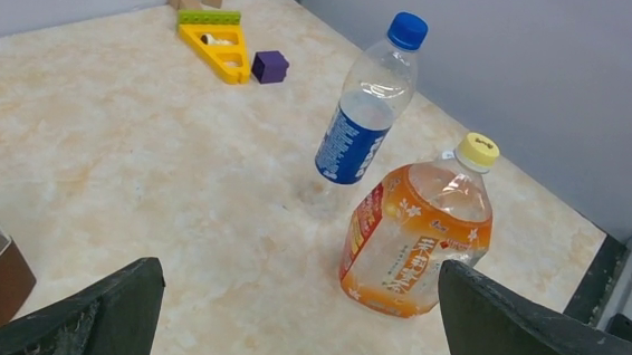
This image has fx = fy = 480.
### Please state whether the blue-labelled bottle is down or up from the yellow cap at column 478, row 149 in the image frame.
Up.

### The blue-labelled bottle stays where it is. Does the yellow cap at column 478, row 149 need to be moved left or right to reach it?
Left.

